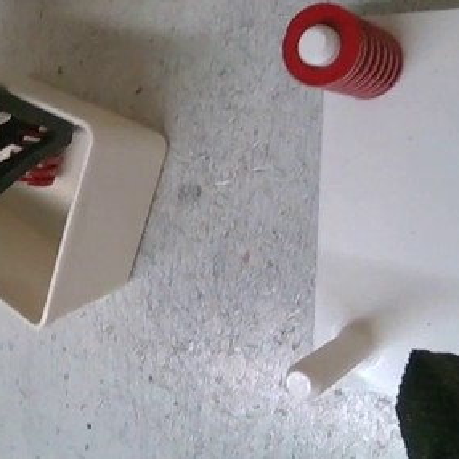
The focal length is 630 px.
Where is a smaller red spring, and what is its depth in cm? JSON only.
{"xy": [365, 69], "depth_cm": 22.5}
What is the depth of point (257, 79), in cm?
30.8
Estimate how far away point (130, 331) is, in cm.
36.2
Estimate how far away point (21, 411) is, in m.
0.42
